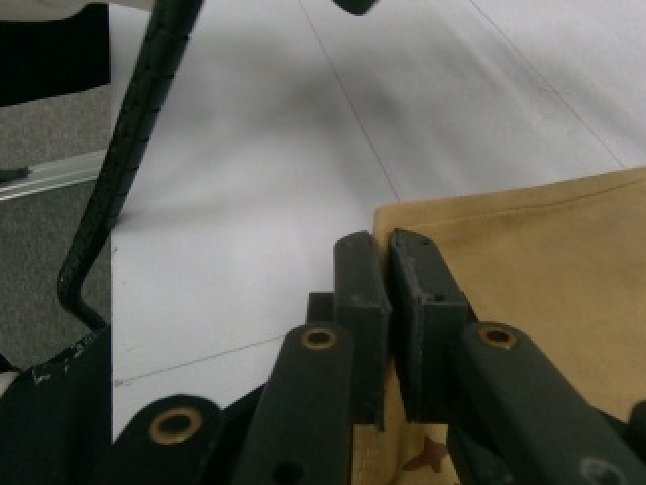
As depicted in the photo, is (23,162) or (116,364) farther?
(23,162)

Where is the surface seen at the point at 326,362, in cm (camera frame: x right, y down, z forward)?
(0.1, 1.7, 6.4)

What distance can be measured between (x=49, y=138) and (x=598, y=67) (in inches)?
50.20

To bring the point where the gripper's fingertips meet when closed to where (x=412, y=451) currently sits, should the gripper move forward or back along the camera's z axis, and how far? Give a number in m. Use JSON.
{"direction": "back", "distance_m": 0.021}

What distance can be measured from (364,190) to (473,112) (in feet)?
0.219

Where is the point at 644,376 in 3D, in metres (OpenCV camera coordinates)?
(0.081, 0.034, 0.107)

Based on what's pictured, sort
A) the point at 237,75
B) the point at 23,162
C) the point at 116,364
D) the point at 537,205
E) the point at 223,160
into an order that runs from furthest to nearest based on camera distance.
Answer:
the point at 23,162 → the point at 237,75 → the point at 223,160 → the point at 537,205 → the point at 116,364

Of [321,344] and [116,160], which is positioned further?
[116,160]

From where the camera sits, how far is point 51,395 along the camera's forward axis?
0.214m

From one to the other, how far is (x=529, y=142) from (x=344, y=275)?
135mm

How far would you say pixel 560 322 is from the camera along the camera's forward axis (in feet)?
0.400

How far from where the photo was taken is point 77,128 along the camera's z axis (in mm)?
1170

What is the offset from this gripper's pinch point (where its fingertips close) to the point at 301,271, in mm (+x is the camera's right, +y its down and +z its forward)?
(-20, 4, 40)

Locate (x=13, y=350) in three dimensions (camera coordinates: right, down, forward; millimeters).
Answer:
(-582, 203, 845)

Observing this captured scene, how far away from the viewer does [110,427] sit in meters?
0.189

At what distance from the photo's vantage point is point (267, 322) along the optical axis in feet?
0.465

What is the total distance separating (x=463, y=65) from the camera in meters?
0.211

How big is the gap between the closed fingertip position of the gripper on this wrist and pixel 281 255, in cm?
5.2

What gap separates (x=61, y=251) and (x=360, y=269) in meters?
1.035

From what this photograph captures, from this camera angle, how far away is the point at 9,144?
114.6cm

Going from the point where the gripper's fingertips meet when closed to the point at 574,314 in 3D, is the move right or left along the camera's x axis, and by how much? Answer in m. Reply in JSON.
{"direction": "right", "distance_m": 0.059}

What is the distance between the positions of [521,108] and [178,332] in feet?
0.555

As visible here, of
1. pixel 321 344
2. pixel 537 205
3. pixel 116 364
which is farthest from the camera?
pixel 537 205

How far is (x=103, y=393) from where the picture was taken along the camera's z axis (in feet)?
0.659

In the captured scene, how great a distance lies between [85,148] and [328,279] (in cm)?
117.2

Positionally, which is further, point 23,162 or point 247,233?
point 23,162

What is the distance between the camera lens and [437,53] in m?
0.216
